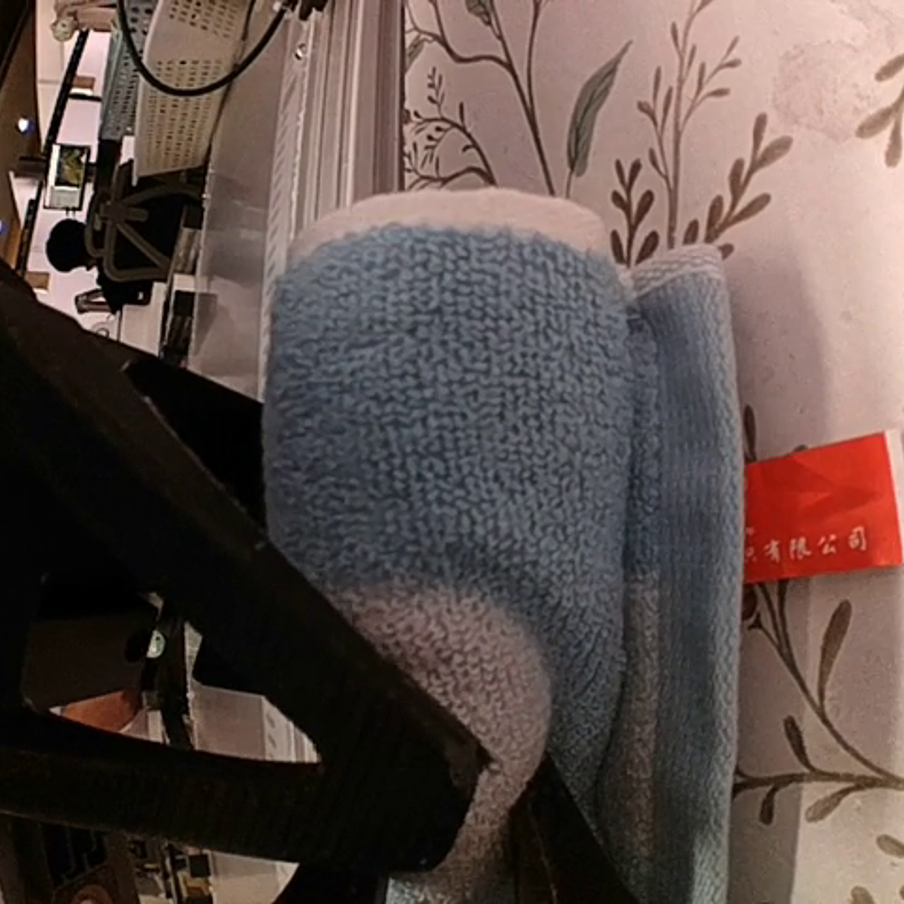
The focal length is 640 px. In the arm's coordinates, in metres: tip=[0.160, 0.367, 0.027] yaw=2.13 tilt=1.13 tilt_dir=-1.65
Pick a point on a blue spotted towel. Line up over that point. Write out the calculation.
Blue spotted towel: pixel (503, 432)
Spot straight below the gripper: (580, 742)
Gap right in the picture: about 0.028 m, after correcting for the viewing angle (in raw pixels, the point is left of the landing spot)
Gap up in the picture: about 0.051 m
Picture right, in the arm's axes = (cos(yaw), sin(yaw)) = (cos(2.13), sin(2.13)) = (-0.531, 0.848)
Picture up, in the arm's axes = (-sin(yaw), cos(yaw)) = (-0.848, -0.531)
Move = gap right * picture right + gap up * picture up = 0.028 * (-0.531, 0.848) + 0.051 * (-0.848, -0.531) = (-0.058, -0.003) m
Goal = tip + move = (0.160, 0.367) + (-0.058, -0.003) = (0.102, 0.364) m
Distance to move = sqrt((-0.058)^2 + (-0.003)^2) = 0.058 m
Lined up before the move (within 0.02 m)? 0.058 >= 0.02, so no
